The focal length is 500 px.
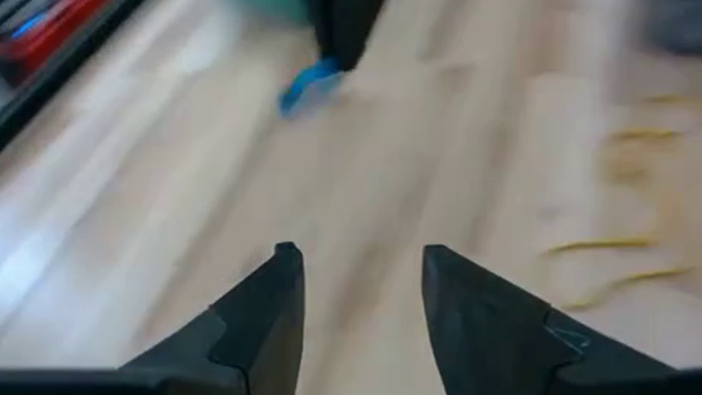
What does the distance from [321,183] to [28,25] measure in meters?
1.603

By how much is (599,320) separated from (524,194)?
8.2 cm

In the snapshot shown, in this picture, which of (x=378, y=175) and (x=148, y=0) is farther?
(x=148, y=0)

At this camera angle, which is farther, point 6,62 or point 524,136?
point 6,62

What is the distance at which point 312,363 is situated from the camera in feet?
0.867

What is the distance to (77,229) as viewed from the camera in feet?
1.134

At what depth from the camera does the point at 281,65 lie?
413mm

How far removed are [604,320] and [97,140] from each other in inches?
14.97

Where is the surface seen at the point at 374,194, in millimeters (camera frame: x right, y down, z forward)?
(14, -2, 321)

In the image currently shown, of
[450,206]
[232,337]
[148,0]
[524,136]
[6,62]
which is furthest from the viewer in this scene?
[6,62]

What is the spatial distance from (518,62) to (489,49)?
1.00 inches

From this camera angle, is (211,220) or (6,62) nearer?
(211,220)

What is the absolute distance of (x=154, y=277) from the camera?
0.311 metres

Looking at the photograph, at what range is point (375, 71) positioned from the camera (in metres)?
0.388

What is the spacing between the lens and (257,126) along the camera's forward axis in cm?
37.4

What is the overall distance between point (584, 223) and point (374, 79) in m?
0.183

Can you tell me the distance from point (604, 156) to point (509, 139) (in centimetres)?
5.6

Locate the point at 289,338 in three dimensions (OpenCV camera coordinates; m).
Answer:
(-0.011, 0.024, 0.085)

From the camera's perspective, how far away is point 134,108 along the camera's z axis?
0.414 meters

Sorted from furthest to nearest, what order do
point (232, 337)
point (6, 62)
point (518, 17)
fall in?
point (6, 62) → point (518, 17) → point (232, 337)

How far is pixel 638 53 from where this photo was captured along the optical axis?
0.353 m

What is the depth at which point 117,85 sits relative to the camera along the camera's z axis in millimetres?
438

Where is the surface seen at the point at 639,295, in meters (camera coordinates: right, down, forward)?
(0.143, 0.049, 0.258)
